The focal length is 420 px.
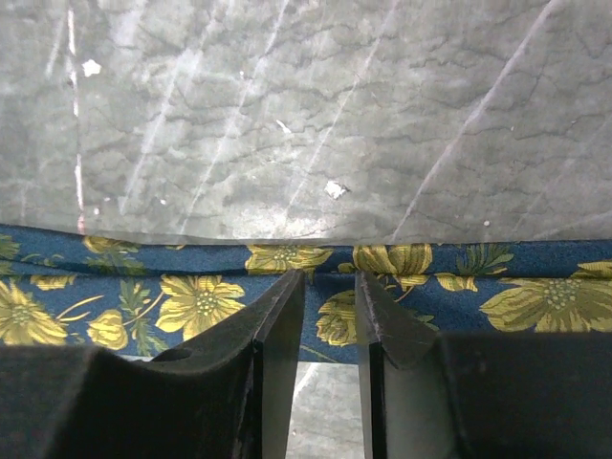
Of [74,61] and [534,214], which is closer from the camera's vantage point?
[534,214]

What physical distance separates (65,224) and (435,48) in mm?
178

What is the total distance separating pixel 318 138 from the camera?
15.1cm

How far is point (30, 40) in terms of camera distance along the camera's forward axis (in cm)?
18.2

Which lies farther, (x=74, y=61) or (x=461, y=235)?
(x=74, y=61)

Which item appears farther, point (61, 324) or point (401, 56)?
point (61, 324)

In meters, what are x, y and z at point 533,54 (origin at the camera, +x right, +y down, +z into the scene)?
(0.070, -0.054, 0.121)

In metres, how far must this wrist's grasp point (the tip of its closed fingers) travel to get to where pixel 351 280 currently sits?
0.010

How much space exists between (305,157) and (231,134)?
3.1 cm

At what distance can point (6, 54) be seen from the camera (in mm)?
188

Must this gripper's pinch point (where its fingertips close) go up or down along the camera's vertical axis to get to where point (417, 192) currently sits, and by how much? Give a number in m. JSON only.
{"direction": "up", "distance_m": 0.031}

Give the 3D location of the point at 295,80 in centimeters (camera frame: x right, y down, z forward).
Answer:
(-0.3, -5.3, 14.9)

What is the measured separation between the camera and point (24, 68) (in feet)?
0.613

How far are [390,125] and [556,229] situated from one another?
0.216ft

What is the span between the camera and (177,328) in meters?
0.176

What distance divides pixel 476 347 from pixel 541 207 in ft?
0.393

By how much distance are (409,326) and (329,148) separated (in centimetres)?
8.2

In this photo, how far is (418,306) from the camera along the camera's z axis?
5.74 inches

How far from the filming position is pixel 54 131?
0.625 ft

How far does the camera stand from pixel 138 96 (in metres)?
0.172

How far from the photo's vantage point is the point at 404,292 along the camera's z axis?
146 millimetres

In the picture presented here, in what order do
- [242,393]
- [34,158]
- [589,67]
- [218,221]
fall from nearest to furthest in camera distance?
[242,393], [589,67], [218,221], [34,158]

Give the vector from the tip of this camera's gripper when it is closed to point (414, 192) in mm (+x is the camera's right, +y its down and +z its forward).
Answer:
(30, -31, -5)

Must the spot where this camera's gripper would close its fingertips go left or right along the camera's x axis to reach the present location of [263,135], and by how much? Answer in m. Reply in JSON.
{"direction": "left", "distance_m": 0.024}

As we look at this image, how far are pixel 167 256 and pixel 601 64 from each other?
0.556 feet

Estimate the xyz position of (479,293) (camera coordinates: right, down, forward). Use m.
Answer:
(0.060, 0.022, 0.138)

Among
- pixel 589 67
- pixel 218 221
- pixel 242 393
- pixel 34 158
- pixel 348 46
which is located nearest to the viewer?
pixel 242 393
